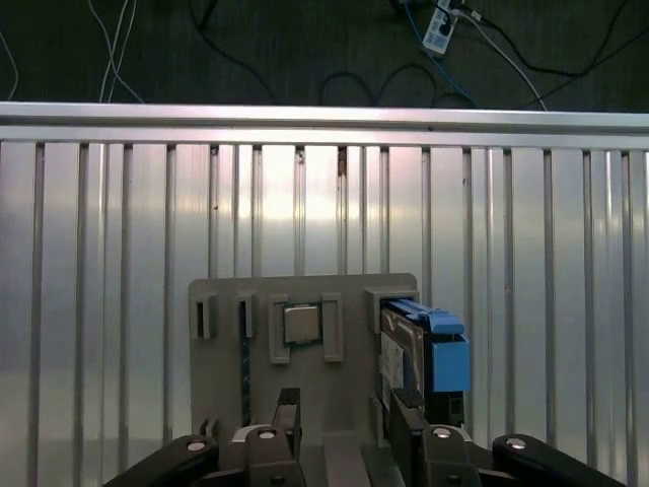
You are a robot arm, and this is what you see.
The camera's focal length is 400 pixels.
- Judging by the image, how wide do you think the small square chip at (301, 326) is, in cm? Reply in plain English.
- The small square chip at (301, 326) has a width of 3.1 centimeters.
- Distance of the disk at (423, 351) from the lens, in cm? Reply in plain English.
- The z-distance from the camera to the disk at (423, 351) is 21.9 centimeters.
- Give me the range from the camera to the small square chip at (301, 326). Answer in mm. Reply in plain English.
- Measured from the camera, the small square chip at (301, 326) is 355 millimeters away.
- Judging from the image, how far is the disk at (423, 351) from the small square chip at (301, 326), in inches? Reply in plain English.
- The estimated distance from the small square chip at (301, 326) to the disk at (423, 351) is 6.1 inches.
